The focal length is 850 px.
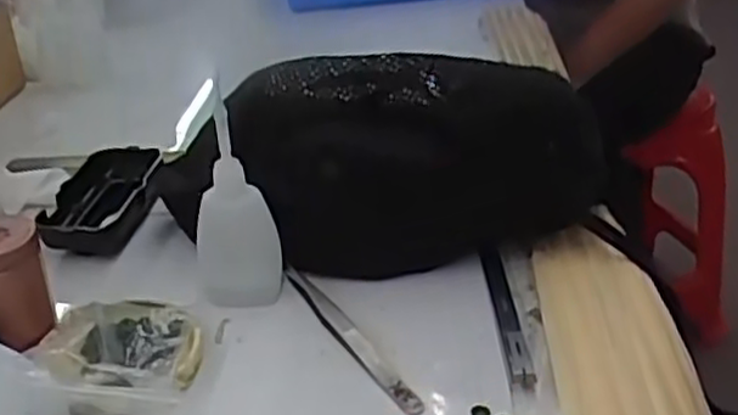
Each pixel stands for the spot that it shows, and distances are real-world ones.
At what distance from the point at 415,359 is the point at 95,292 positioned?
21.0cm

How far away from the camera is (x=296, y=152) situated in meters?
0.45

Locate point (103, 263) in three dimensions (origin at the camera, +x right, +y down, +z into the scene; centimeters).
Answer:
(-15.9, 3.4, 50.5)

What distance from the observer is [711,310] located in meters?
1.63

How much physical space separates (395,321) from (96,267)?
192mm

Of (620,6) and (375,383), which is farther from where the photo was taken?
(620,6)

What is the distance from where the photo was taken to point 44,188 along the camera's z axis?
56.6 centimetres

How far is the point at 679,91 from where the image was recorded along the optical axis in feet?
4.43

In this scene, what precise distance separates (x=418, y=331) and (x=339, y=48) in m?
0.69

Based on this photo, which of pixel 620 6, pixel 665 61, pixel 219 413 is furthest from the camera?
pixel 665 61

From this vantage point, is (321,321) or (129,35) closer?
(321,321)

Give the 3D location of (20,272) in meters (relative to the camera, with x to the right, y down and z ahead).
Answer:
(-0.168, 0.031, 0.403)

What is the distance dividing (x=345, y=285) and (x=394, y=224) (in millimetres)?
52

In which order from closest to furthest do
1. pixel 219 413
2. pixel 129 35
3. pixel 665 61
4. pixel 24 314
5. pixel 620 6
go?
pixel 219 413, pixel 24 314, pixel 129 35, pixel 620 6, pixel 665 61

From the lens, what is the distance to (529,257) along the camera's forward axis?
18.80 inches

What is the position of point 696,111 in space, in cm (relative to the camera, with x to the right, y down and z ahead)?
(55.8, -16.5, 147.9)

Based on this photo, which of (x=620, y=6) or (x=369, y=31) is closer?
(x=369, y=31)

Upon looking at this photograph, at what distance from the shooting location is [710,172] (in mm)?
1570

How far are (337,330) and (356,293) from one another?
1.45 inches

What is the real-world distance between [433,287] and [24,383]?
0.21m

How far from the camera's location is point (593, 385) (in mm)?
390

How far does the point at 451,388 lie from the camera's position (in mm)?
392

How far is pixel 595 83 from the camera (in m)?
1.16
